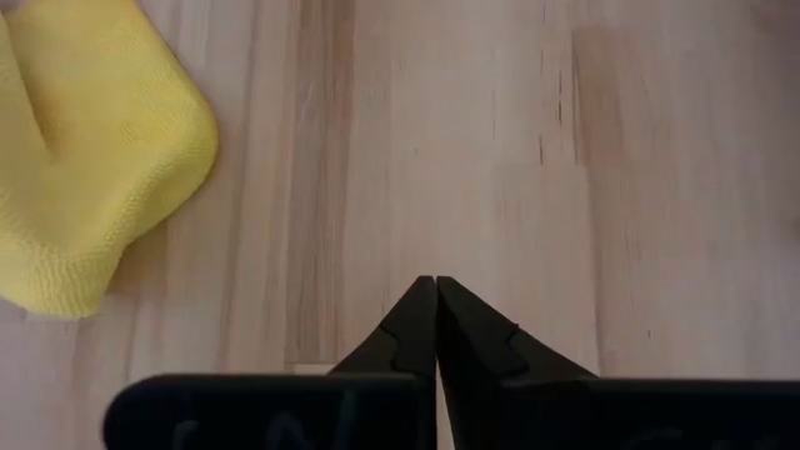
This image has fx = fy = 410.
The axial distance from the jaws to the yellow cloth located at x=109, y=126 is 3.1 inches.
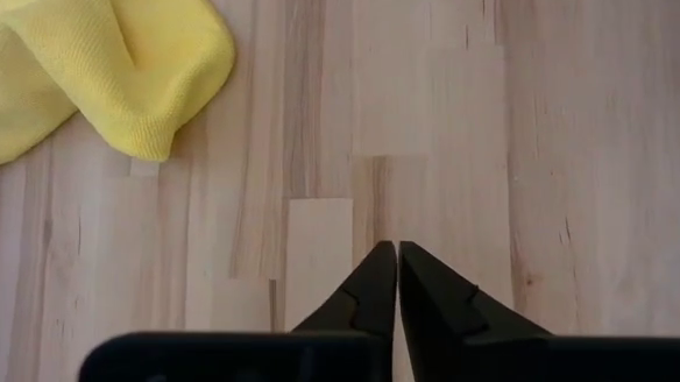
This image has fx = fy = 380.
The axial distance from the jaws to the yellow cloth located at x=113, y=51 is 5.9 inches.
